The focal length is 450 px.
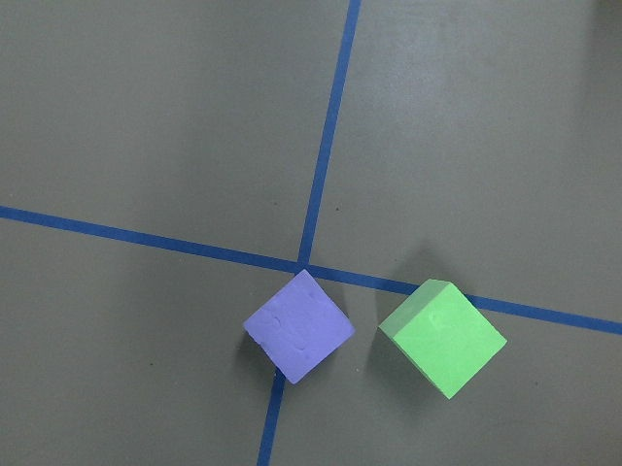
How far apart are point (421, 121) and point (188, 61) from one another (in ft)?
0.702

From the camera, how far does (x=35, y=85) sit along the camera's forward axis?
1.303ft

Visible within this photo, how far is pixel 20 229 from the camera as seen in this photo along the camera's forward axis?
389 mm

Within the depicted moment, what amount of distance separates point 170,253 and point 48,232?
10.9cm

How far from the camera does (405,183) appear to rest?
15.47 inches

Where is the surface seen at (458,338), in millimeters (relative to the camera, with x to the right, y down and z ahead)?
(107, 78, 325)

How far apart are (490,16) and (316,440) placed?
403mm

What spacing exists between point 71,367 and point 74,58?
0.271 metres

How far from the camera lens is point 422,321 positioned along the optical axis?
326 mm

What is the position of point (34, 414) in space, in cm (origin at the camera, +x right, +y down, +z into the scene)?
(-23.5, 15.6, 38.0)

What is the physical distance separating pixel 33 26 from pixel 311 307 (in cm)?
35.4

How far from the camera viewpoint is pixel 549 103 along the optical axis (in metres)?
0.397

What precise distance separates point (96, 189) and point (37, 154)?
0.202 feet

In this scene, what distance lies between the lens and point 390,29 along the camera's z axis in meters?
0.402

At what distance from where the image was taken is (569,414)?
380 mm

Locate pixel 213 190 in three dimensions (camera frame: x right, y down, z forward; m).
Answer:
(-0.086, -0.036, 0.392)

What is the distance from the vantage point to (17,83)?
1.303 feet

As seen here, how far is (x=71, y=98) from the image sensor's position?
0.396 m
